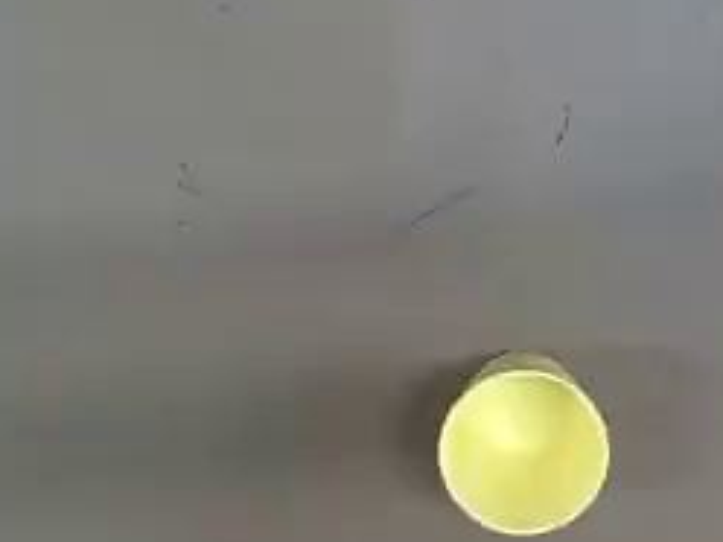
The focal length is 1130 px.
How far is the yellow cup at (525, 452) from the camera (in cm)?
51.7
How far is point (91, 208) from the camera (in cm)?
57.3
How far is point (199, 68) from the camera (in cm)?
56.5
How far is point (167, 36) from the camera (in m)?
0.563
